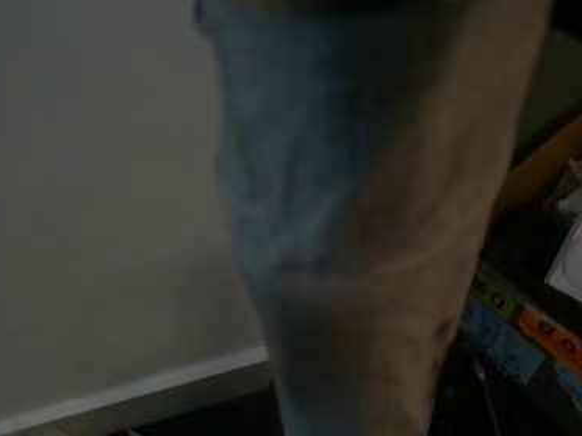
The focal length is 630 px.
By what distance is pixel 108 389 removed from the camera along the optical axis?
2.146ft

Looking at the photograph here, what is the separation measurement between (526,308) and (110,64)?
1.458ft

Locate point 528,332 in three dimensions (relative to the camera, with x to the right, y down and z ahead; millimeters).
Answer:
(244, 118, 617)

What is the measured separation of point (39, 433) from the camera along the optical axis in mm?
670

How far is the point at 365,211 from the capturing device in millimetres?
61

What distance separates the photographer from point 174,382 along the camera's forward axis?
2.177 feet

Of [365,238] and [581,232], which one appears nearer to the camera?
[365,238]

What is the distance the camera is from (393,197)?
60mm

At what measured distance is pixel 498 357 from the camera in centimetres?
69.5

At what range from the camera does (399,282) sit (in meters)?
0.063

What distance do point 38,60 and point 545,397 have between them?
0.592 metres

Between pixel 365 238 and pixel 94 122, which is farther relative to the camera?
pixel 94 122

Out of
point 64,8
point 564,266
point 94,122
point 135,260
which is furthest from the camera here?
point 564,266

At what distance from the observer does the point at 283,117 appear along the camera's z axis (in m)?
0.049

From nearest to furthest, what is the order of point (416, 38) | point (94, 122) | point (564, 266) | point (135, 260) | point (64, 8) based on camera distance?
point (416, 38) < point (64, 8) < point (94, 122) < point (135, 260) < point (564, 266)

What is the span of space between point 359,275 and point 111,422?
692 mm

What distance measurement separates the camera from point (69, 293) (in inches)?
20.13

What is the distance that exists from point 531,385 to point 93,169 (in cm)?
52.0

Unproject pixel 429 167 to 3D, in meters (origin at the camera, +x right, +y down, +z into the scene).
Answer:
(0.013, -0.005, 0.060)

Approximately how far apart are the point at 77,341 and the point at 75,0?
337 mm

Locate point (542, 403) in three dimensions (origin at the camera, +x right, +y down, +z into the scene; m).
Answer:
(0.285, 0.211, 0.671)

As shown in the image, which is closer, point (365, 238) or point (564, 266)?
point (365, 238)
